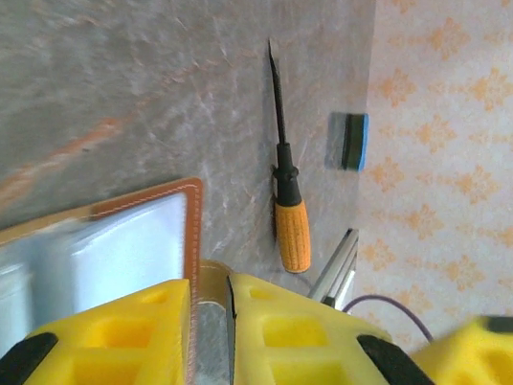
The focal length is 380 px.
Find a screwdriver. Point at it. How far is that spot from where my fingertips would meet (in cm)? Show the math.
Where the fingertips would meet: pixel (208, 295), depth: about 9.4 cm
Screwdriver: pixel (290, 208), depth: about 24.7 cm
Forward = object depth - fingertip depth = 24.7 - 9.4 = 15.3 cm
Right of the fingertips: about 5.6 cm
Down from the fingertips: about 0.0 cm
Distance = sqrt(forward^2 + right^2 + down^2) = sqrt(15.3^2 + 5.6^2 + 0.0^2) = 16.3 cm
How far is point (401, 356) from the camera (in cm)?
5.6
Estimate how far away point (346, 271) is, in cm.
58.7
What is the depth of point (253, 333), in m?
0.06
